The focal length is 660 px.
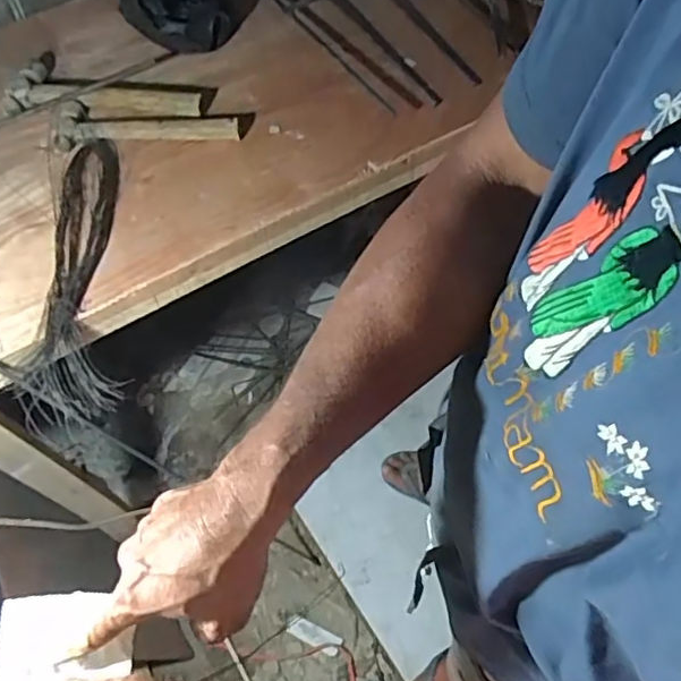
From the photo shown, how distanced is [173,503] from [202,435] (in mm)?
1245

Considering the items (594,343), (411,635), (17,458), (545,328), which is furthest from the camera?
(411,635)

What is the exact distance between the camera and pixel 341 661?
4.422ft

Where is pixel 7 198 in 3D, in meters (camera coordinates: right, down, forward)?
(-0.487, -0.206, 1.006)

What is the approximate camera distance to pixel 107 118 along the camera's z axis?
107.5 cm

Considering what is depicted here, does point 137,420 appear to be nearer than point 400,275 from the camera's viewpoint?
No

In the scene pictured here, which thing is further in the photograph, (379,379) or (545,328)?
(379,379)

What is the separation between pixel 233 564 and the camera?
0.384 meters

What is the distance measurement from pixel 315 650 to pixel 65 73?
1.195m

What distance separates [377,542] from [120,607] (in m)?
1.094

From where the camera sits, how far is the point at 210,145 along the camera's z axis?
1042mm

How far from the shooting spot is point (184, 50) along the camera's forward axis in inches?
45.03

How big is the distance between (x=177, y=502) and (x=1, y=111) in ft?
3.055

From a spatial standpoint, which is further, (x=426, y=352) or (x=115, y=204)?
(x=115, y=204)

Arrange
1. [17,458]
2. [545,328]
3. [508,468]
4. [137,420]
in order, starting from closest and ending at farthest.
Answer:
[545,328], [508,468], [17,458], [137,420]

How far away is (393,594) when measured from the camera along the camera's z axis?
1.389 m

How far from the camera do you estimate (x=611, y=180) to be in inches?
10.38

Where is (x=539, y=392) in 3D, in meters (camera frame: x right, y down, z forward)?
(0.106, 0.028, 0.345)

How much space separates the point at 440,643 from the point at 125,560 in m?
1.103

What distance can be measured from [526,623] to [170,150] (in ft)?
2.832

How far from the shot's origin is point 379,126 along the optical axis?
1040 mm

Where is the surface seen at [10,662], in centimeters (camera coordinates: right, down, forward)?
(-22.2, 21.8, 44.5)

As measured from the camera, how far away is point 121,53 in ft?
3.831
